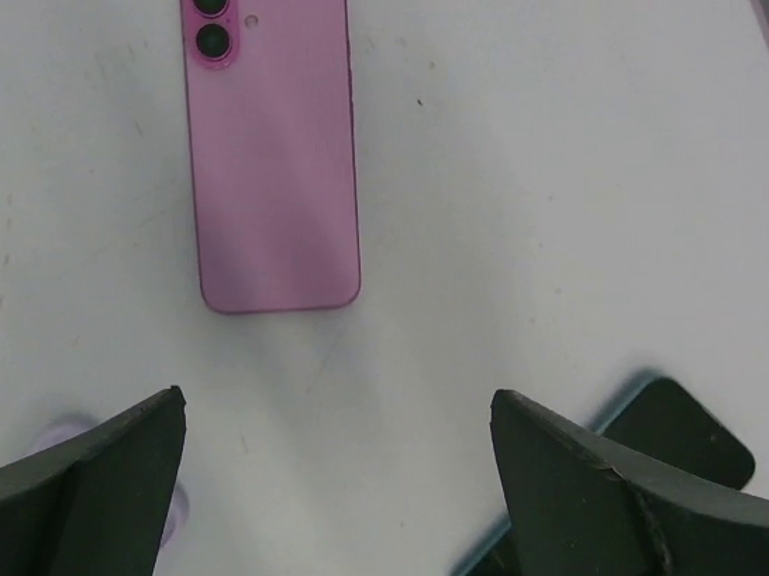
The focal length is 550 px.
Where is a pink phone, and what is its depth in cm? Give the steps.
Position in the image: (272, 148)
Opposite edges: (190, 158), (354, 149)
Span in pixels = √((354 − 190)² + (158 − 149)²) = 164 px
Actual span ≈ 7.3 cm
Depth = focal length × actual span ÷ span in pixels = 550 × 7.3 ÷ 164 = 24.5 cm
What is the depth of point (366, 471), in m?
0.259
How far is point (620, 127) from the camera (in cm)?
25.3
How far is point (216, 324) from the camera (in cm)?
25.2
